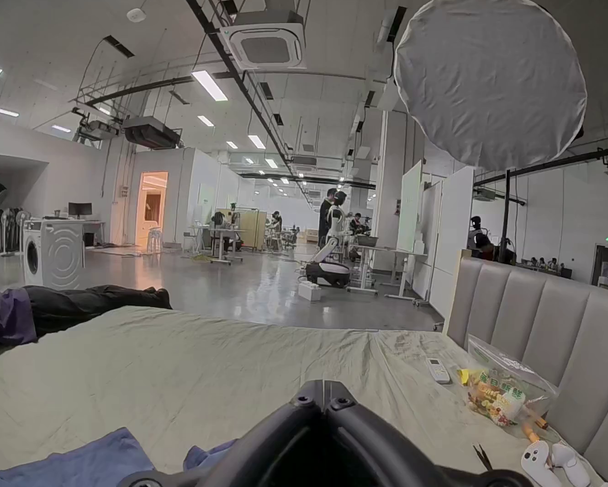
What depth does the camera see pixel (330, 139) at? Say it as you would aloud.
Twenty-five feet
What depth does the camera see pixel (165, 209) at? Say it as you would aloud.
Twenty-two feet
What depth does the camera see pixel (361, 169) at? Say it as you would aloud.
Twenty-four feet
